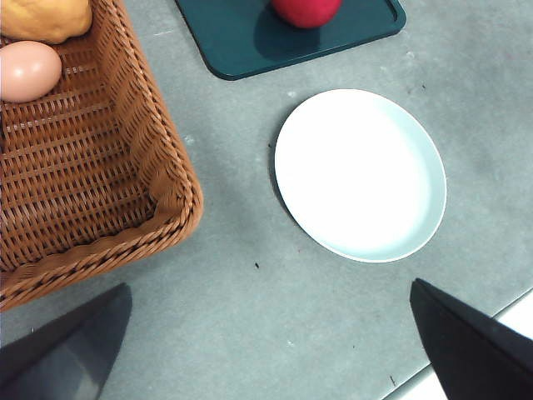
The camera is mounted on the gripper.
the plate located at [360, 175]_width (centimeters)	19
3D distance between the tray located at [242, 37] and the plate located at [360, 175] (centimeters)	20
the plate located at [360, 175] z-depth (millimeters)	395
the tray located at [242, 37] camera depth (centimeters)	42
